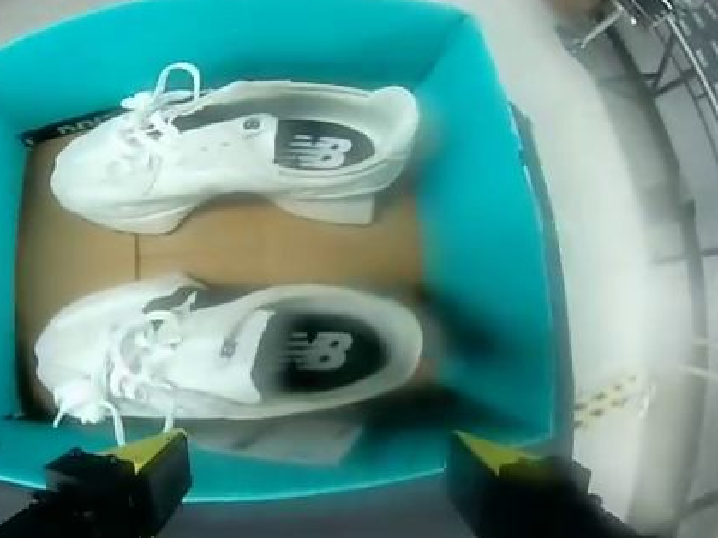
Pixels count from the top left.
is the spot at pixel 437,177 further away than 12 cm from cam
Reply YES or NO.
YES
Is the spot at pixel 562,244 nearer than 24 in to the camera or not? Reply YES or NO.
NO
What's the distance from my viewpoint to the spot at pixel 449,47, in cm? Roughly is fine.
24 cm
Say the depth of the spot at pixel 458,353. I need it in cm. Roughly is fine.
27 cm
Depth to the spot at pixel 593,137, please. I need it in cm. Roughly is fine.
151 cm
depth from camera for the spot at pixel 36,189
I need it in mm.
242 mm
